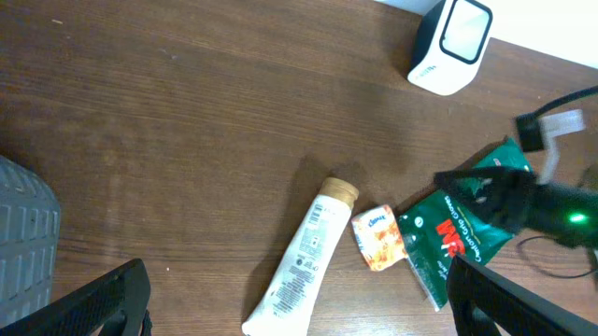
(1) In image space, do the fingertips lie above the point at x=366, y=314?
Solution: Yes
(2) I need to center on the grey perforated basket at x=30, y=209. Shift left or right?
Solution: Left
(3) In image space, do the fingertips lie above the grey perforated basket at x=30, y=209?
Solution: No
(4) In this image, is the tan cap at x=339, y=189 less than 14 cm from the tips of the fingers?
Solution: No
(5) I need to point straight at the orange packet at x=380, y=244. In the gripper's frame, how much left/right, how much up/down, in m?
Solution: 0.106 m right and 0.190 m down
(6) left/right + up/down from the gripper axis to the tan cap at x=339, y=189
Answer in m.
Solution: 0.049 m right and 0.114 m down
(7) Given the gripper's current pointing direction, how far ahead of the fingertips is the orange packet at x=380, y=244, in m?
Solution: 0.241 m
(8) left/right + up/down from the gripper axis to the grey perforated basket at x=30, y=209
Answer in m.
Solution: 0.200 m left and 0.054 m down
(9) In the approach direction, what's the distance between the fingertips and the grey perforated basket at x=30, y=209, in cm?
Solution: 11.6 cm
